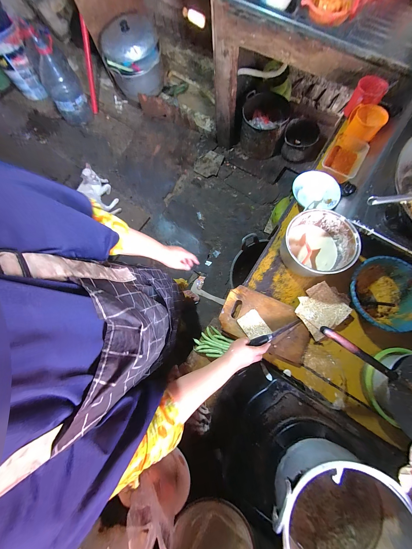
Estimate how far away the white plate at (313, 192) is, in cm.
70.1
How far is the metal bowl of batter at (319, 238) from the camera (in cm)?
61.7
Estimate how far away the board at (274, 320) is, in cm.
60.3
